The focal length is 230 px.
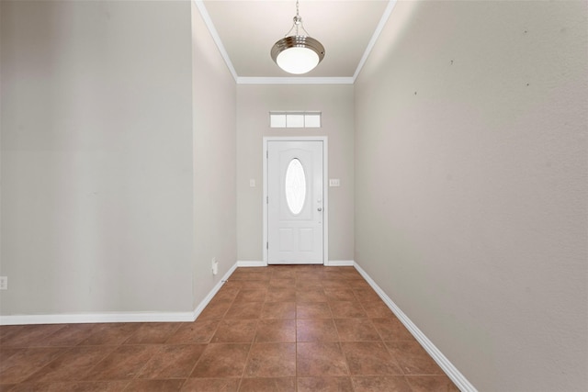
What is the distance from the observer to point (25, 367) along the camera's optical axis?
1.53m

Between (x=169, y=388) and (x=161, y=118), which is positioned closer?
(x=169, y=388)

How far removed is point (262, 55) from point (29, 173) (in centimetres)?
277

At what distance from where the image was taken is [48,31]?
2039 mm

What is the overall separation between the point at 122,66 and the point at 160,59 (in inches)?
13.6

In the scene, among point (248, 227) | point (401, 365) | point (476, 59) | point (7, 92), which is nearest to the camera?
point (476, 59)

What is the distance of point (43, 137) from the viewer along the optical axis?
2.03 metres

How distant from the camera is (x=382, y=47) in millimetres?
2463

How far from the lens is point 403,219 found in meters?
2.02

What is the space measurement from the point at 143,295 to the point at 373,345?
2.01m

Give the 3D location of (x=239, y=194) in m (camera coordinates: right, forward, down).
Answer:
(-0.88, 3.64, -0.03)

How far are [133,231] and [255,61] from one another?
2.66 m

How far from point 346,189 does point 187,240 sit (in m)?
2.47

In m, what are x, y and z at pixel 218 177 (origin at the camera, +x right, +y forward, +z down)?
(-0.93, 2.77, -0.22)

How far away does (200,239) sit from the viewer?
7.35ft

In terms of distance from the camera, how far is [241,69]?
339 cm

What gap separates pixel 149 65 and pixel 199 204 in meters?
1.33

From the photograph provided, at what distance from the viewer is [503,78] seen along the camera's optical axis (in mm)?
1051

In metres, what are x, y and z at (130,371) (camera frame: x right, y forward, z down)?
(-1.08, 1.49, 1.15)

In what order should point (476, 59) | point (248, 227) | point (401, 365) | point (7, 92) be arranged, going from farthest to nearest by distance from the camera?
1. point (248, 227)
2. point (7, 92)
3. point (401, 365)
4. point (476, 59)

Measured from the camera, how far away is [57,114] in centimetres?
204

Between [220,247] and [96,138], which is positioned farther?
[220,247]

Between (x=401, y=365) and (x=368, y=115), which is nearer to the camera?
(x=401, y=365)
